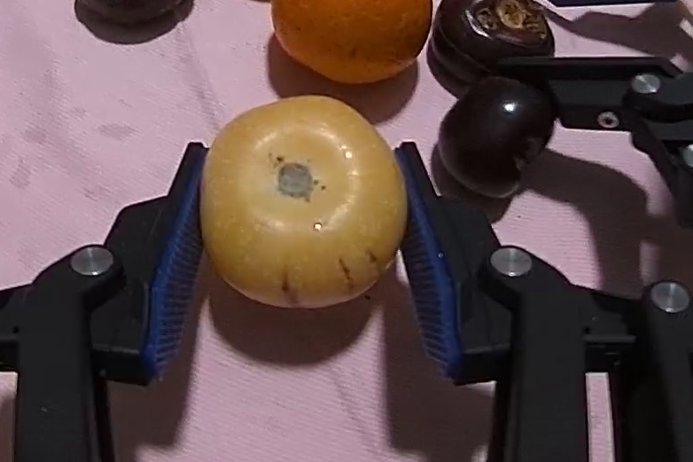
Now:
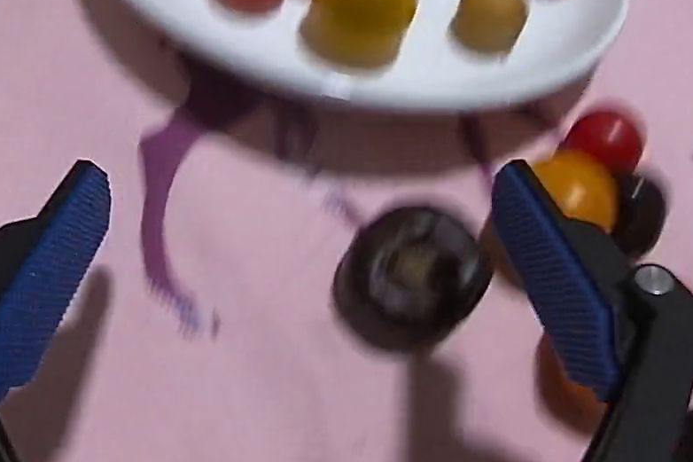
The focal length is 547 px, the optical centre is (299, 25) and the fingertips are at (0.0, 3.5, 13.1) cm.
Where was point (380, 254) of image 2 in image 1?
out of view
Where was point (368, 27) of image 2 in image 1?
out of view
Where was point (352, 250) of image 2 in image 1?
out of view
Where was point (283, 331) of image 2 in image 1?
[35, 27]
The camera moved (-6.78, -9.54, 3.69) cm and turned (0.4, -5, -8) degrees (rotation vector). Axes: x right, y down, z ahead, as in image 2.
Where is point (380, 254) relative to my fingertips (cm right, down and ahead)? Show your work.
Match in image 1: out of view, so can't triangulate
Estimated depth ~ 13.7 cm
Right of the camera ~ 2.2 cm
Down from the camera ~ 6.2 cm
Offset = (right, down, depth) - fingertips = (2.2, 6.2, 13.7) - (0.0, 3.5, 13.1) = (2.2, 2.7, 0.6) cm
Would closing now pinch that exact spot? no
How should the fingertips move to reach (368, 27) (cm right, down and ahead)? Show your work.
Match in image 1: out of view, so can't triangulate
Estimated depth ~ 17.8 cm
Right of the camera = (x - centre x) * depth / focal length = (368 - 299) * 17.8 / 547 = 2.2 cm
Down from the camera = (y - centre y) * depth / focal length = (27 - 25) * 17.8 / 547 = 0.1 cm
Offset = (right, down, depth) - fingertips = (2.2, 0.1, 17.8) - (0.0, 3.5, 13.1) = (2.2, -3.4, 4.7) cm
Would closing now pinch that exact spot? no
